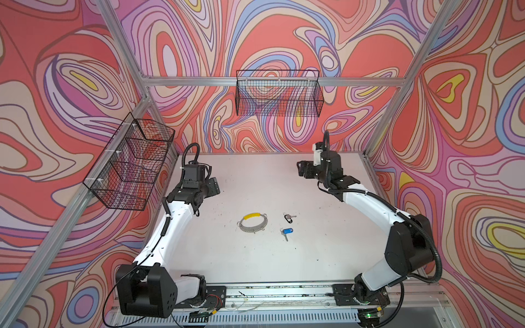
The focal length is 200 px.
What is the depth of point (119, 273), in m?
0.39
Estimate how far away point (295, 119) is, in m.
1.12
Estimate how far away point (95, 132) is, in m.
0.68
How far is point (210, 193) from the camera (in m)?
0.75
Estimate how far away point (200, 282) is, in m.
0.65
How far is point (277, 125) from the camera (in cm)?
114.8
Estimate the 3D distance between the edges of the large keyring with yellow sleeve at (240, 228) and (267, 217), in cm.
13.6
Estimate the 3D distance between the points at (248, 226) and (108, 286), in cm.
54.8
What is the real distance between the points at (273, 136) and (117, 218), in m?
0.85
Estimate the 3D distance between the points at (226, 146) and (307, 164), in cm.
62.5
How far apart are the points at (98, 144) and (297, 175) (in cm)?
72.6
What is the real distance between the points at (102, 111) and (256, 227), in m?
0.74
